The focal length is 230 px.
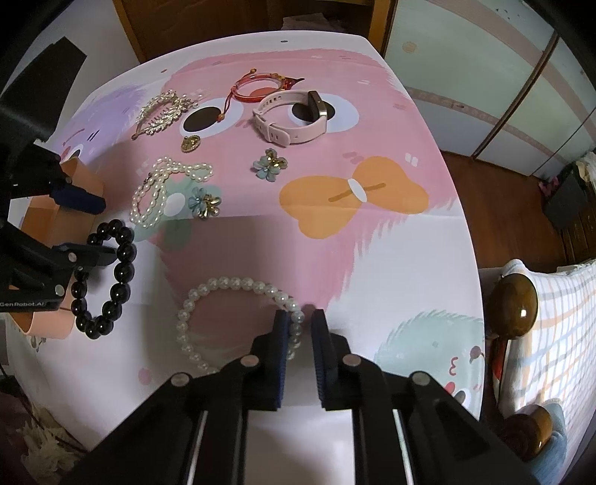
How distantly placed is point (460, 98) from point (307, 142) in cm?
104.7

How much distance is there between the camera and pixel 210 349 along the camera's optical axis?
0.411 ft

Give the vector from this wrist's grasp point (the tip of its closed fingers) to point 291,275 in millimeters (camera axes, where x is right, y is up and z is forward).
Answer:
(-6, 25, 10)

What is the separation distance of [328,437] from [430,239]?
0.151 m

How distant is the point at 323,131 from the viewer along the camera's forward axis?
17.0 centimetres

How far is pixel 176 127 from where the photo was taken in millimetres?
186

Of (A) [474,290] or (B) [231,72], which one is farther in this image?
(B) [231,72]

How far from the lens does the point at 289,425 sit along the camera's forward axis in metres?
0.111

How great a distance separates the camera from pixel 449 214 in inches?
6.01

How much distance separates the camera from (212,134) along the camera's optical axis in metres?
0.178

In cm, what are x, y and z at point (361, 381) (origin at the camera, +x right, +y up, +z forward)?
(2.1, -4.2, 6.7)

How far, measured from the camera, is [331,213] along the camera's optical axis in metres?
0.152

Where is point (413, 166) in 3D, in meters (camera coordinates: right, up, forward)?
(0.098, 0.077, 0.167)

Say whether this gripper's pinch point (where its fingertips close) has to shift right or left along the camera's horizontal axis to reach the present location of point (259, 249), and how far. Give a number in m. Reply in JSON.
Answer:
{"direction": "left", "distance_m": 0.026}

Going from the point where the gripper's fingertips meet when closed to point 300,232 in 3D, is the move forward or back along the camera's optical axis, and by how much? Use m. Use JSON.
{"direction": "forward", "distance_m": 0.019}

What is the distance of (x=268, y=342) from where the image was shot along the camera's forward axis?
0.098 meters

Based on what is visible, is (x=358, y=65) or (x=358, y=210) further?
(x=358, y=65)

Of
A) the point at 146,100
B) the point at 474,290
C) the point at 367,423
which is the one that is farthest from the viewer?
the point at 146,100

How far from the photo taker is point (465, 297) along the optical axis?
133 millimetres

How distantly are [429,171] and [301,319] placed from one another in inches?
6.42

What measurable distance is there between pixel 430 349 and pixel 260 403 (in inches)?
4.55

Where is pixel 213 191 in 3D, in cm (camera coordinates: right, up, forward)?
(-6.4, 4.9, 15.9)

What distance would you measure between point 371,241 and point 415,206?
0.163ft

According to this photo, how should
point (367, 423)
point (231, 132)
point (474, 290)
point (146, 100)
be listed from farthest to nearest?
point (146, 100)
point (231, 132)
point (474, 290)
point (367, 423)

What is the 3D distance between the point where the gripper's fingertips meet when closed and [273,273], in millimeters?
33

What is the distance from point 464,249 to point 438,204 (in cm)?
4.2

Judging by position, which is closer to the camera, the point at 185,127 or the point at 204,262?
the point at 204,262
